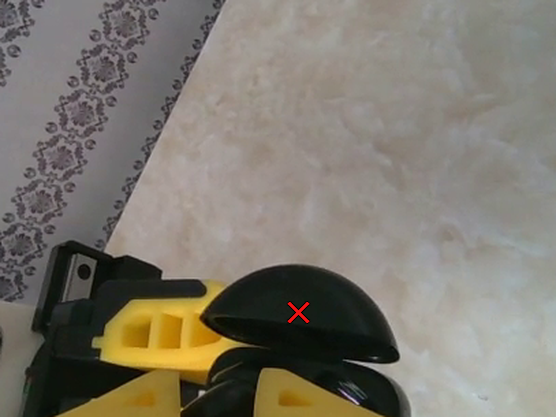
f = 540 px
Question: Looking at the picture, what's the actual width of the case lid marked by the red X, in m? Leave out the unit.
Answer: 0.02

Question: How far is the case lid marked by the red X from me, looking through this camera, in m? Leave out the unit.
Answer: 0.12

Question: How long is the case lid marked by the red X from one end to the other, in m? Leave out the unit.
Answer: 0.04

